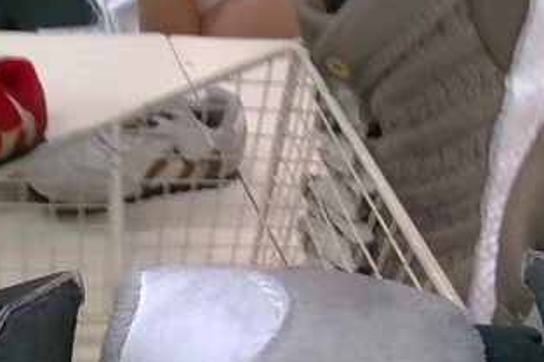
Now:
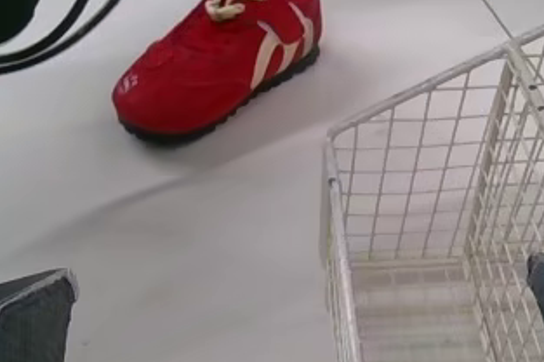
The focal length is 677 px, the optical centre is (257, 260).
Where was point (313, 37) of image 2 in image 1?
[36, 130]
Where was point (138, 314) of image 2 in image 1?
out of view
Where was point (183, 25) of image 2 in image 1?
out of view
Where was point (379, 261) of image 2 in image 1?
hidden
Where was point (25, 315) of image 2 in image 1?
on the gripper
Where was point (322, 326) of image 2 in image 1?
out of view
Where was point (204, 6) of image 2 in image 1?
out of view
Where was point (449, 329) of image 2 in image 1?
out of view
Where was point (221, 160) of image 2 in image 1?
out of view
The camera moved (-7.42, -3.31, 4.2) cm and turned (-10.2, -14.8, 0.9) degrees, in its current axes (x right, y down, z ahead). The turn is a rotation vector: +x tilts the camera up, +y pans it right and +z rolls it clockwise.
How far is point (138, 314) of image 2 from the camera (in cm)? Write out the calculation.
In image 1: out of view, so can't triangulate
Estimated depth ≈ 34.4 cm
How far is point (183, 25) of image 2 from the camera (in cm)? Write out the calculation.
In image 1: out of view, so can't triangulate
Estimated depth ≈ 44.0 cm
